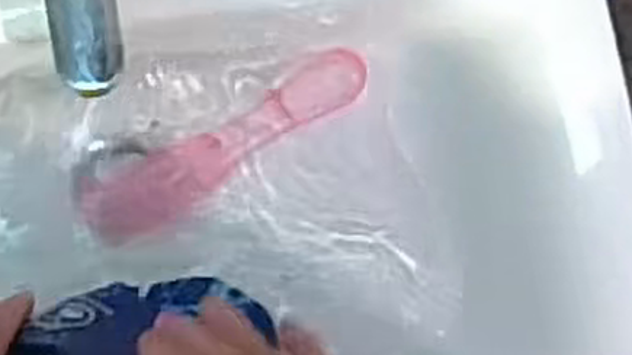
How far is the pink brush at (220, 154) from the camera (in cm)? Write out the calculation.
Opposite edges: (81, 216), (368, 81)
Actual size across the line of sight: about 18.9 cm
Size in pixels = sqrt((368 - 81)^2 + (216 - 81)^2) = 317 px
Focal length: about 1120 px
Distance = focal length * actual size / size in pixels = 1120 * 18.9 / 317 = 66.8 cm
